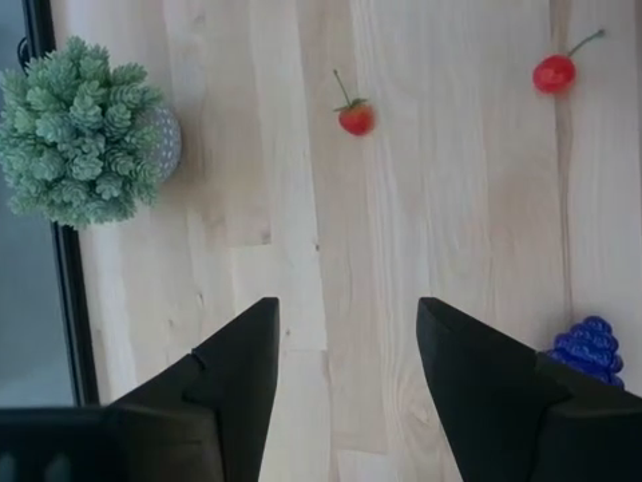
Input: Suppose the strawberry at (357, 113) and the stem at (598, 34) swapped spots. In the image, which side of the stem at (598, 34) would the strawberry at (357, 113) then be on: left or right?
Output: Right
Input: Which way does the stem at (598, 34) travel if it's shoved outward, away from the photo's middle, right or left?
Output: Right
